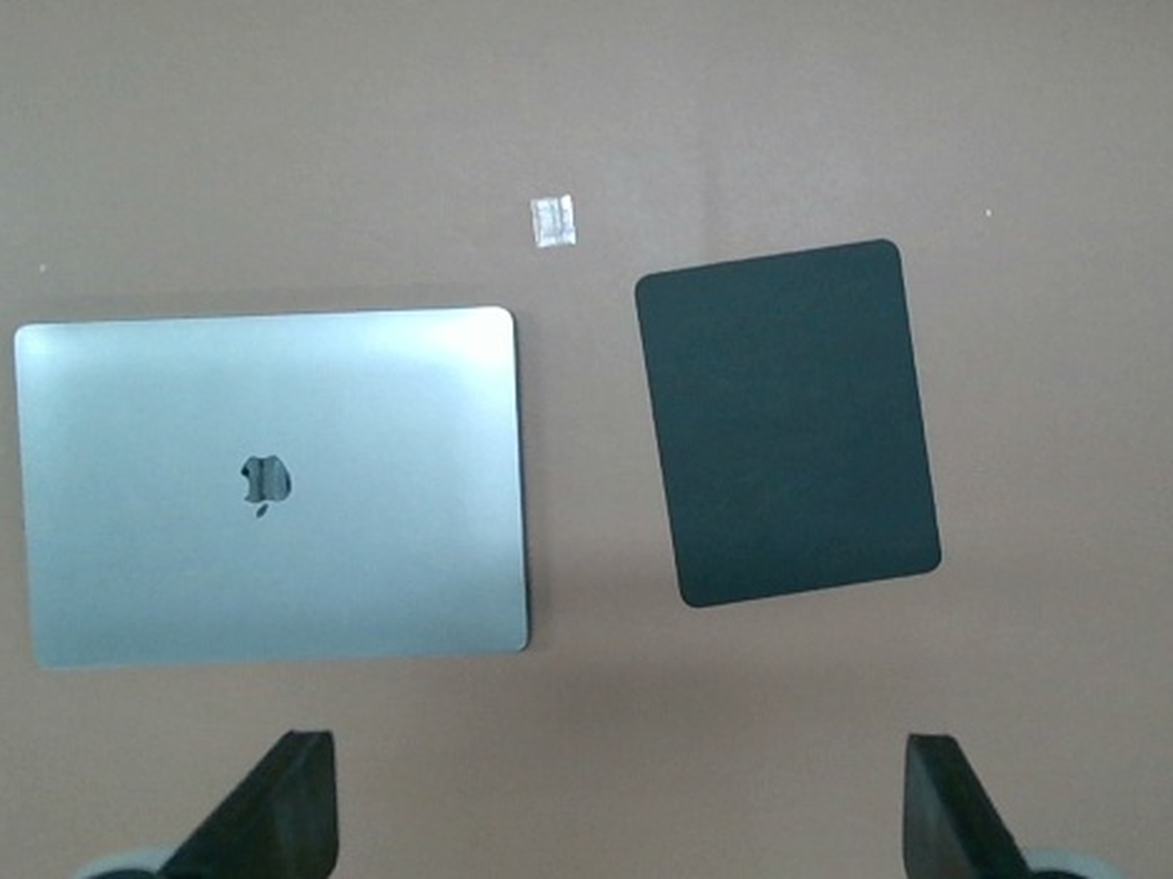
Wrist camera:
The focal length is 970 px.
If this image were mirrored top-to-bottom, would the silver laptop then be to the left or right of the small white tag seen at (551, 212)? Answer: left
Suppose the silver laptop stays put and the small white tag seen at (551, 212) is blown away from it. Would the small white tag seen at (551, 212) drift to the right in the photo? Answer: yes
